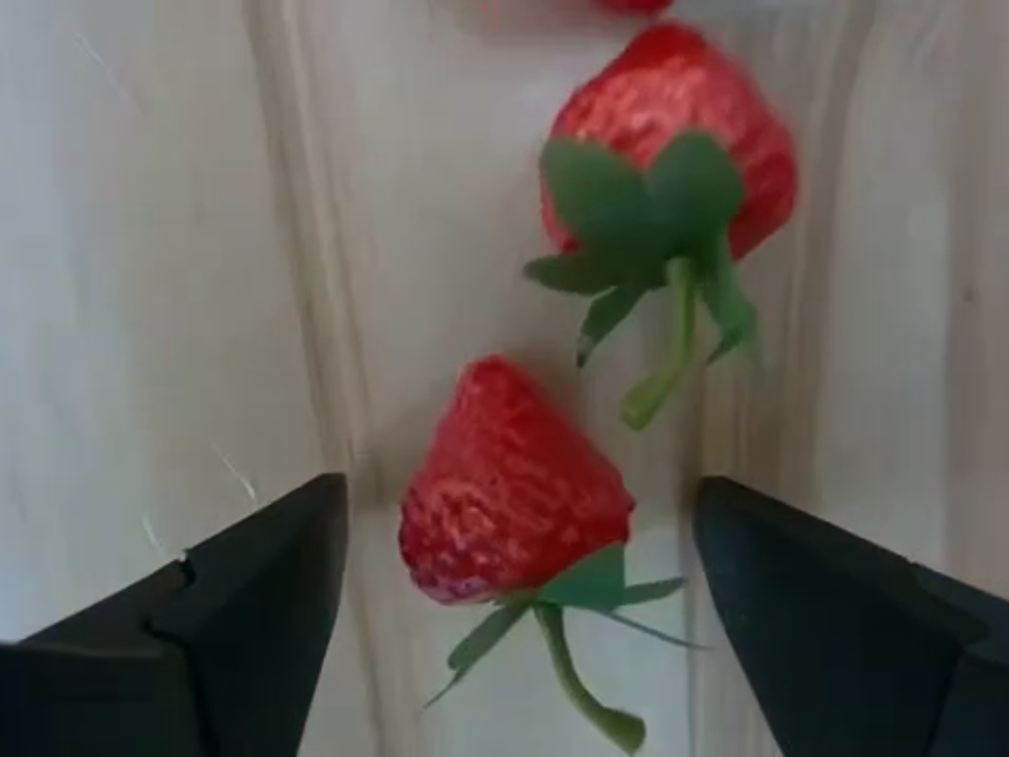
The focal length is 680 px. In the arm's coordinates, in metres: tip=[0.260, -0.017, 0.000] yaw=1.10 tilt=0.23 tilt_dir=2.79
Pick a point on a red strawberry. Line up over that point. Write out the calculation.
Red strawberry: at (507, 505)
Spot straight below the gripper: (525, 504)
Error right in the picture ≈ -0.004 m
Error up in the picture ≈ 0.007 m
Picture right, in the arm's axes = (cos(yaw), sin(yaw)) = (cos(1.10), sin(1.10)) = (0.454, 0.891)
Picture up, in the arm's axes = (-sin(yaw), cos(yaw)) = (-0.891, 0.454)
Move = error right × picture right + error up × picture up = -0.004 × (0.454, 0.891) + 0.007 × (-0.891, 0.454) = (-0.008, 0.000) m
Target = tip + move = (0.260, -0.017) + (-0.008, 0.000) = (0.252, -0.017) m
Length of the move = √((-0.008)² + 0.000²) = 0.008 m
Already lined up (within 0.02 m)? 0.008 < 0.02, so yes
